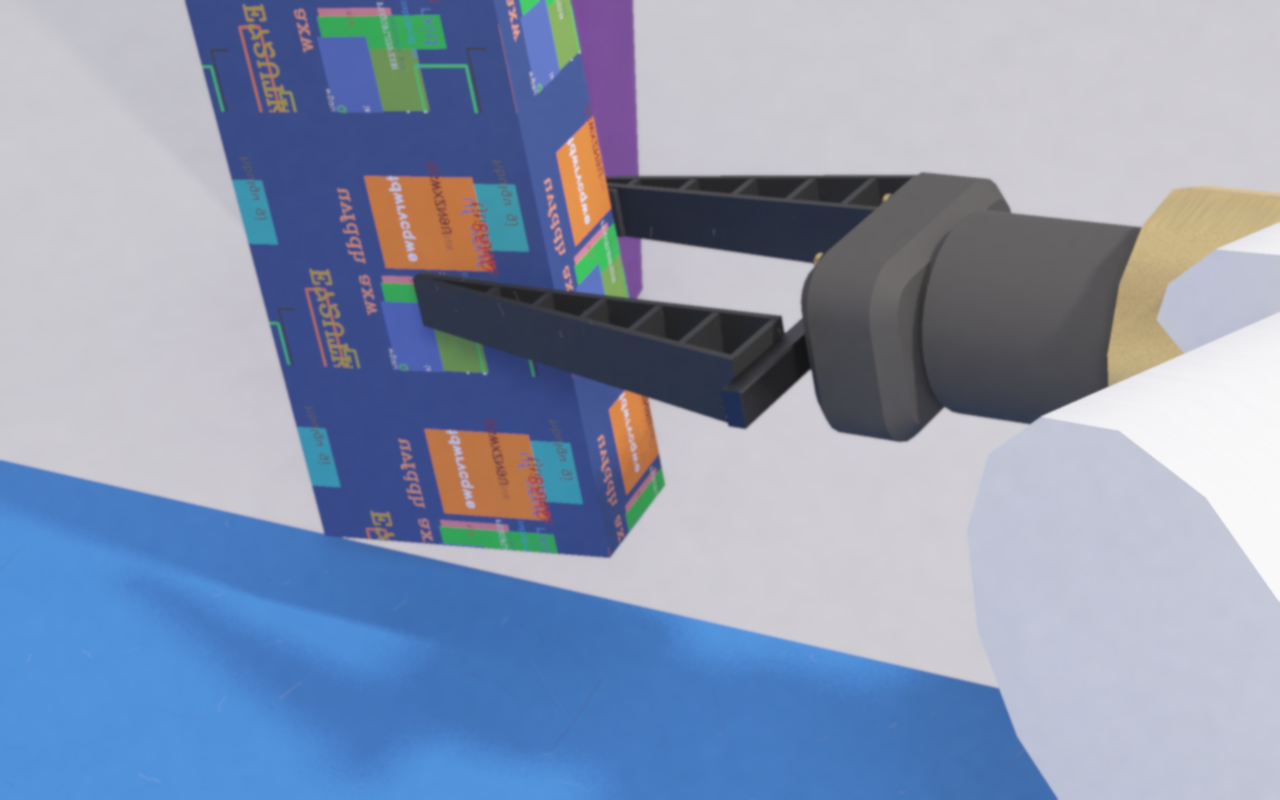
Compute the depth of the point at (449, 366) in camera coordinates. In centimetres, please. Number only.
81.2
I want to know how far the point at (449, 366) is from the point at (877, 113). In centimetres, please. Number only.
197.3
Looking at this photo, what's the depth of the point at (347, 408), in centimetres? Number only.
83.5
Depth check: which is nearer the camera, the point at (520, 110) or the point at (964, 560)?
point at (520, 110)
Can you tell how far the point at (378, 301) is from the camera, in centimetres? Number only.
81.1
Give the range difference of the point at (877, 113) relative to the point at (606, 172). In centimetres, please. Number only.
37.9
